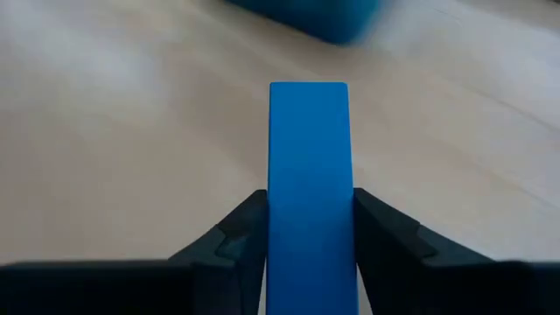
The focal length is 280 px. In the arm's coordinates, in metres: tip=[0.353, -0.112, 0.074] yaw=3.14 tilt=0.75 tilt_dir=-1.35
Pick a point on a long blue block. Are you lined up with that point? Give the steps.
Long blue block: at (311, 285)
Going straight down, the gripper lands at: (308, 206)
Offset right in the picture: about 0.001 m
Offset up in the picture: about -0.028 m
Picture right, in the arm's axes = (cos(yaw), sin(yaw)) = (cos(3.14), sin(3.14)) = (-1.000, 0.002)
Picture up, in the arm's axes = (-sin(yaw), cos(yaw)) = (-0.002, -1.000)
Move = offset right * picture right + offset up * picture up = 0.001 * (-1.000, 0.002) + (-0.028) * (-0.002, -1.000) = (-0.001, 0.028) m
New position = tip + move = (0.353, -0.112) + (-0.001, 0.028) = (0.352, -0.084) m
Distance to move = sqrt((-0.001)^2 + 0.028^2) = 0.028 m
Lined up (within 0.02 m)? 0.028 >= 0.02, so no
